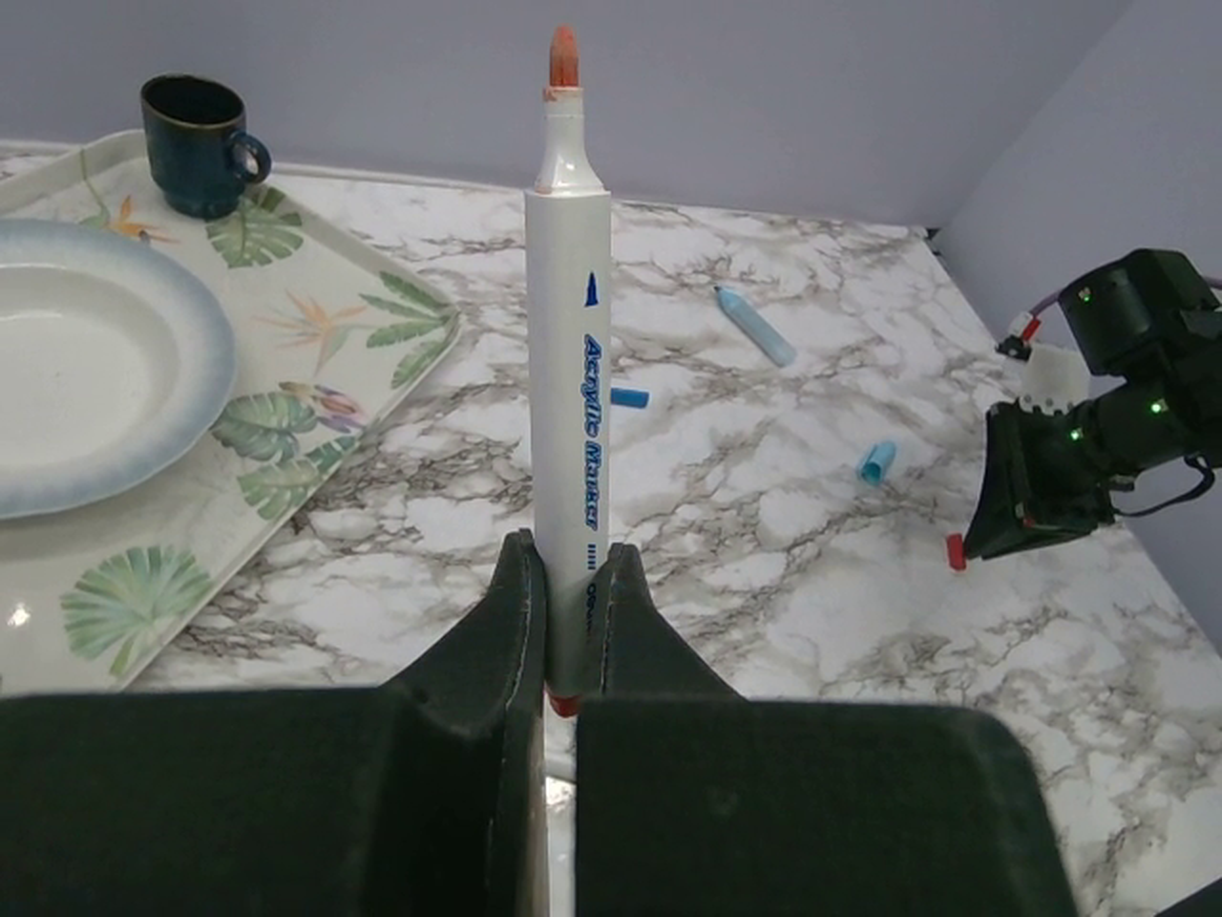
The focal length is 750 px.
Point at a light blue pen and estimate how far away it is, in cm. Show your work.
Location: (736, 306)
Endpoints: (715, 287), (791, 362)
Size in the image = √((791 - 715)² + (362 - 287)²) = 107 px
Actual size ≈ 10.3 cm
Depth = focal length · actual size / size in the image = 750 · 10.3 / 107 = 72.2 cm
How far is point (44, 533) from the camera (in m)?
0.40
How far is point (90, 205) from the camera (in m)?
0.53
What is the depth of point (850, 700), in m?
0.52
